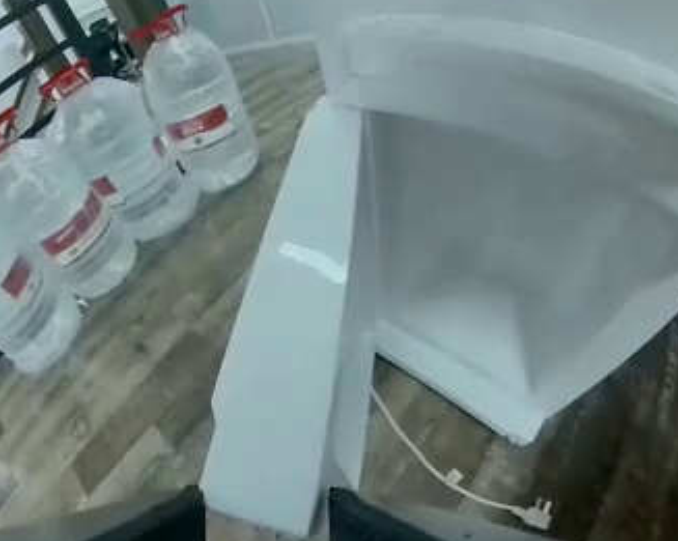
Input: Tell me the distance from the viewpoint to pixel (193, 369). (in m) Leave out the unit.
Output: 0.532
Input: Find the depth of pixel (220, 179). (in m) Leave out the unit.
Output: 0.920
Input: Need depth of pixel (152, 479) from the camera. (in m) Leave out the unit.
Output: 0.386
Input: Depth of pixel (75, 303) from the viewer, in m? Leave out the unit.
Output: 0.677
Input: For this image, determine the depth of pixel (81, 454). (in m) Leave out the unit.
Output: 0.410
